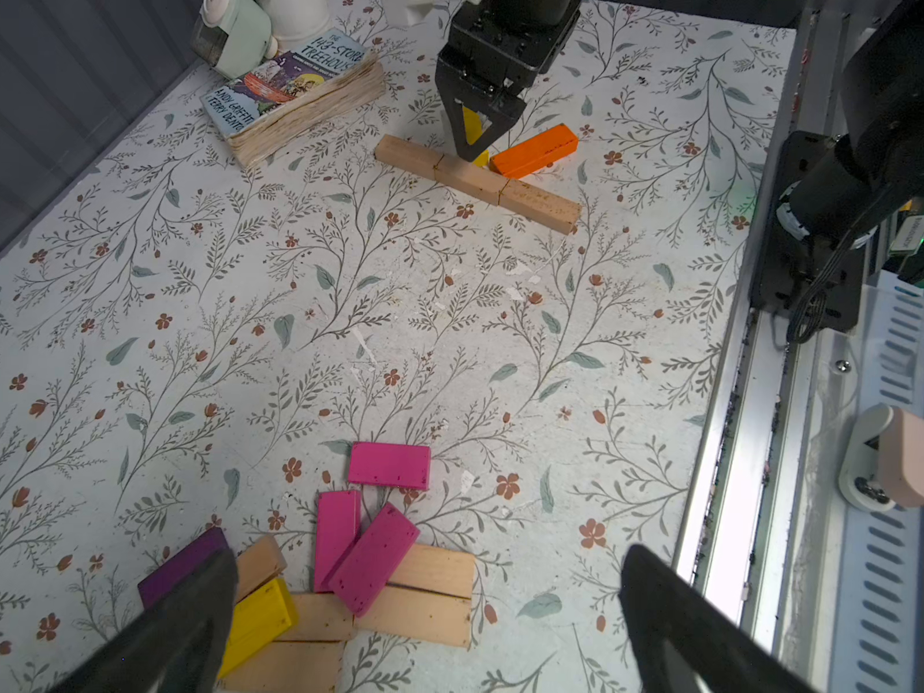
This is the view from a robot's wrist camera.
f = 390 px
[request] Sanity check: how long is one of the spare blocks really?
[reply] 6.1 cm
